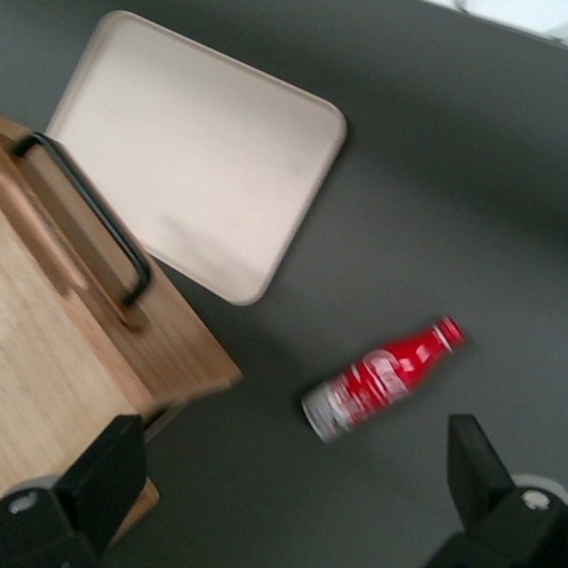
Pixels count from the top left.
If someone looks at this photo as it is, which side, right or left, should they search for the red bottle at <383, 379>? right
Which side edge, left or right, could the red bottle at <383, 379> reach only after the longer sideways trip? left
